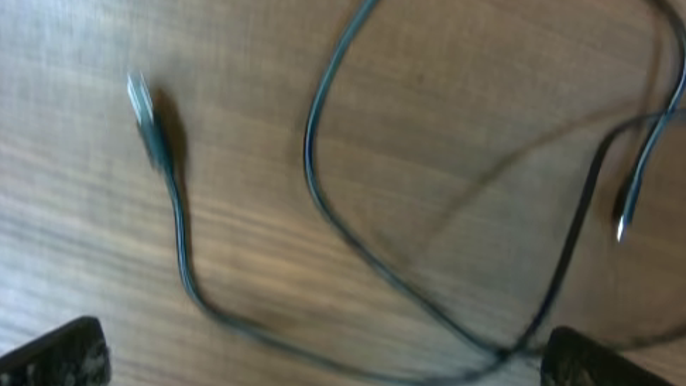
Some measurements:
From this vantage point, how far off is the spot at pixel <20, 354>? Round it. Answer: 0.07 m
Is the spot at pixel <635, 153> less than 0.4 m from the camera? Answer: yes
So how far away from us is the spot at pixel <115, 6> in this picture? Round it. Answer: 0.15 m
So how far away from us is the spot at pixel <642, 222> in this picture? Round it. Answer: 0.20 m
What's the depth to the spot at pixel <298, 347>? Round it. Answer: 0.18 m
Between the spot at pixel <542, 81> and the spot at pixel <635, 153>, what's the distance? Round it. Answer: 0.05 m
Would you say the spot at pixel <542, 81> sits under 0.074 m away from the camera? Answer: no
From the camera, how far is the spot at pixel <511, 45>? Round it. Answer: 0.18 m
